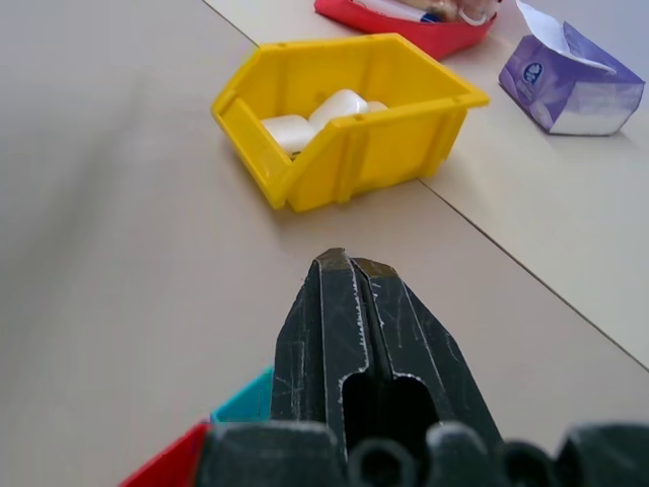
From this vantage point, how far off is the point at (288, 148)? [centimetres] 30.9
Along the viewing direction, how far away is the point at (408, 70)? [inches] 13.7
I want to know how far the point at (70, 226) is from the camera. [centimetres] 24.7
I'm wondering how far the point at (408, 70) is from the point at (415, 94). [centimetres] 2.2
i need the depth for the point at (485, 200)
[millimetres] 333
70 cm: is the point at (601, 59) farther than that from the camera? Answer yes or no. no
